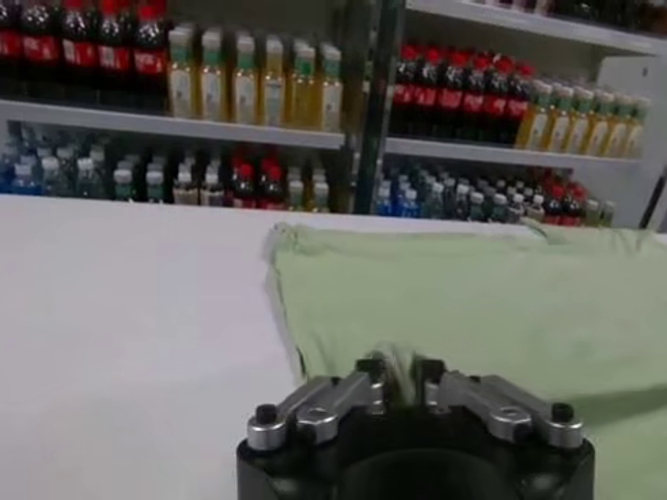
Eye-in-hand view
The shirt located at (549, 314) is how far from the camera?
Maybe 39 cm.

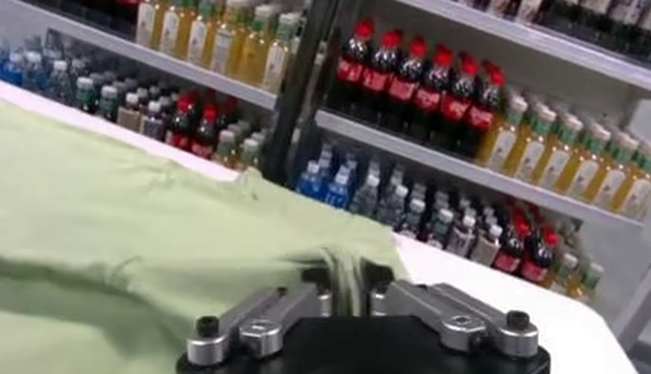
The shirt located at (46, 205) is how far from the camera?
Maybe 37 cm.

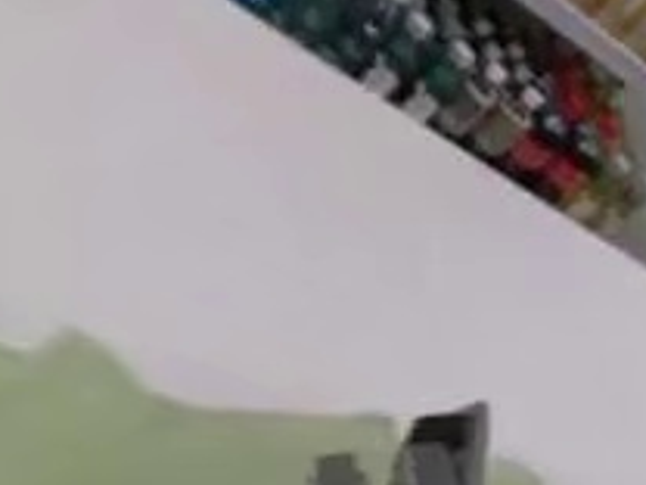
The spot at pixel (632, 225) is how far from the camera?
Maybe 172 cm.

